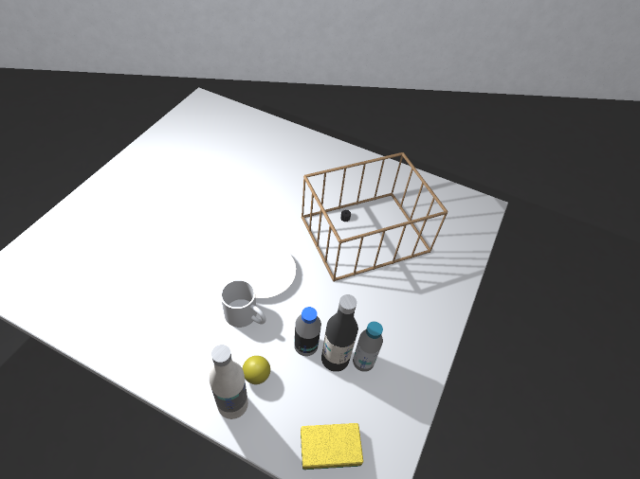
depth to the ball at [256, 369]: 0.886 m
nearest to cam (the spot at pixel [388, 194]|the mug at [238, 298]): The mug at [238, 298]
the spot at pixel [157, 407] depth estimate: 0.882 m
